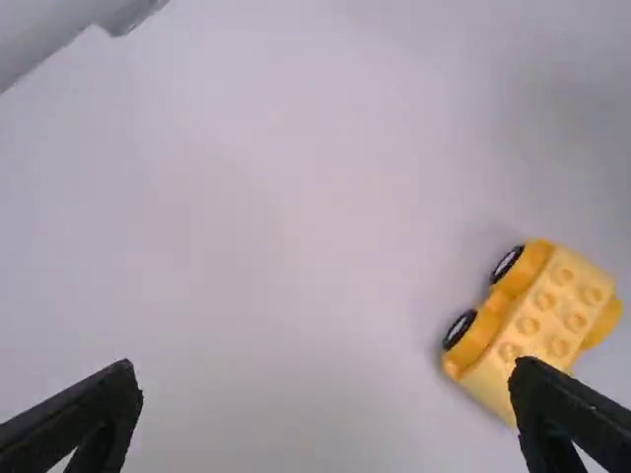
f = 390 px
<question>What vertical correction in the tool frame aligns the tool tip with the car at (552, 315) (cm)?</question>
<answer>4.2 down</answer>
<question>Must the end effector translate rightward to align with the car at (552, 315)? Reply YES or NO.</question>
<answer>YES.</answer>
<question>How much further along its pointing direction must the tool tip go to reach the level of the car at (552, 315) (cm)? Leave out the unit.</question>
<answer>8.1</answer>
